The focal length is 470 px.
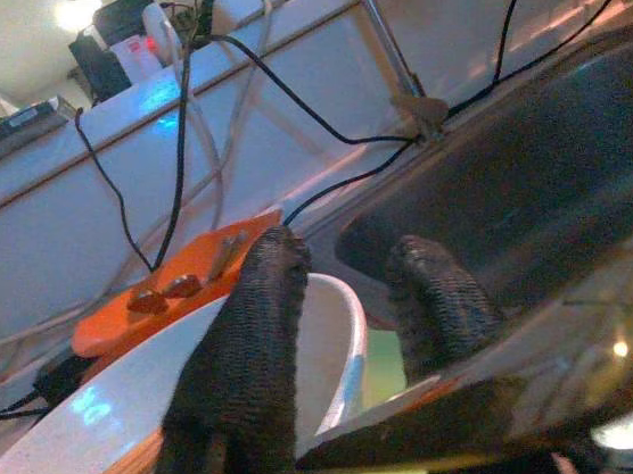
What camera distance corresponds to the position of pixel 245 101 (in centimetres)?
53.4

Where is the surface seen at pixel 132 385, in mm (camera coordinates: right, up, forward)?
(-84, -68, 208)

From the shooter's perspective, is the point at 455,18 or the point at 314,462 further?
the point at 455,18

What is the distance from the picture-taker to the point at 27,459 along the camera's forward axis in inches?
7.20

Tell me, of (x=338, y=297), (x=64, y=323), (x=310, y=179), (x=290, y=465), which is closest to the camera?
(x=290, y=465)

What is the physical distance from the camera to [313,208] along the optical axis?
572mm

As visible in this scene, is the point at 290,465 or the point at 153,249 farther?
the point at 153,249

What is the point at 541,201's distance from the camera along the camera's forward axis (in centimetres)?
56.4

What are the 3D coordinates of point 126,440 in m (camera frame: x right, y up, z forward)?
(-0.082, -0.088, 0.197)

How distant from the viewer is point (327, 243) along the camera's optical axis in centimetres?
45.6

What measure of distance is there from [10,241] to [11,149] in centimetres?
9.8

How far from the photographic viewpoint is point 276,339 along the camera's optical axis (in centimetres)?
6.7

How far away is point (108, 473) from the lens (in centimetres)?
15.8

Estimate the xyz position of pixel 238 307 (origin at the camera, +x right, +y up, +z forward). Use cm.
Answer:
(-1.2, -1.1, 7.1)

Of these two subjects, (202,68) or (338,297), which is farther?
(202,68)

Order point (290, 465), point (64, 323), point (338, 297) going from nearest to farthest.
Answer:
point (290, 465), point (338, 297), point (64, 323)

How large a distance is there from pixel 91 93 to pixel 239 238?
0.32 metres

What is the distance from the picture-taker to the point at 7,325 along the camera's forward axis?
48.4cm

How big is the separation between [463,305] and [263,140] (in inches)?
19.83

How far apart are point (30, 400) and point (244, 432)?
0.51 meters

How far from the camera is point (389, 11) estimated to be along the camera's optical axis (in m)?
0.58

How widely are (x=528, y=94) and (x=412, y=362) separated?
0.57m

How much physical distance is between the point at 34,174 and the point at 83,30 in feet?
0.65
